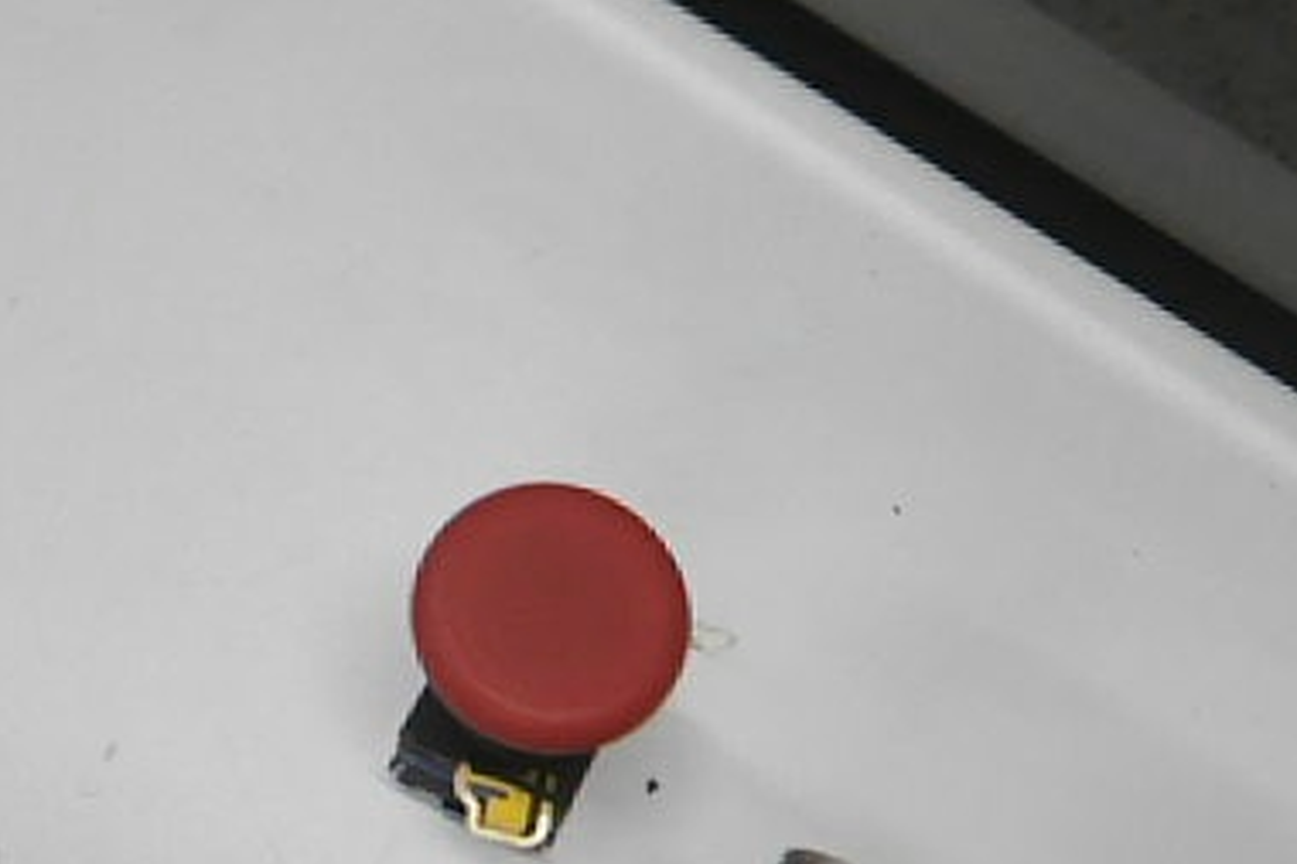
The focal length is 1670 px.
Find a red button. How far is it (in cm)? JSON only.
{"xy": [551, 609], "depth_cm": 23.0}
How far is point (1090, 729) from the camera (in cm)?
33.0
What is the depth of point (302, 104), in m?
0.32
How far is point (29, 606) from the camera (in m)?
0.28
